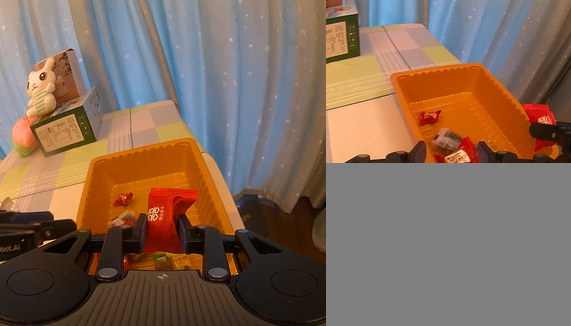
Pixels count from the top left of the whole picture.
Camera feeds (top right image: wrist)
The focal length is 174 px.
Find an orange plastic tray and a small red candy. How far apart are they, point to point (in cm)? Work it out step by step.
Orange plastic tray: pixel (506, 99), depth ≈ 34.2 cm
Small red candy: pixel (429, 117), depth ≈ 31.7 cm
Gap across the image ≈ 15.5 cm
Depth gap = 34.2 - 31.7 = 2.5 cm
Total distance = sqrt(gap across the image^2 + depth gap^2) = sqrt(15.5^2 + 2.5^2) = 15.7 cm
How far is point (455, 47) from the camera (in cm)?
87.7
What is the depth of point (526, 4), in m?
0.77
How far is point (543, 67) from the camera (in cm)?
108.5
